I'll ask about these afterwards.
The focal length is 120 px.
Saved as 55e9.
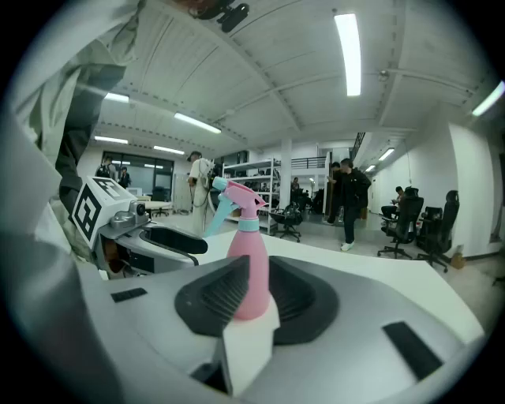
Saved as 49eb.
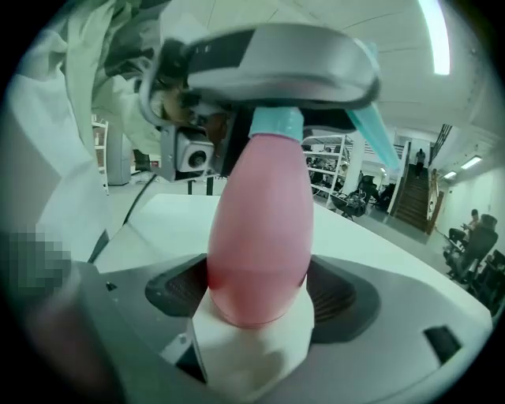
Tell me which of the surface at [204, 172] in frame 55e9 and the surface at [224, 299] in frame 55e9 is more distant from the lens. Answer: the surface at [204, 172] in frame 55e9
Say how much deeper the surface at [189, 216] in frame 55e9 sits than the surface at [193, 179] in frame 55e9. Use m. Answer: 2.00 m
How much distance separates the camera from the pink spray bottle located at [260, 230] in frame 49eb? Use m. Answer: 0.05 m
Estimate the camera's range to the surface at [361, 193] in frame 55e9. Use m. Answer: 1.54 m
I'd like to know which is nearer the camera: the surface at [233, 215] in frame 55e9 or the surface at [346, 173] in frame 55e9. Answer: the surface at [346, 173] in frame 55e9
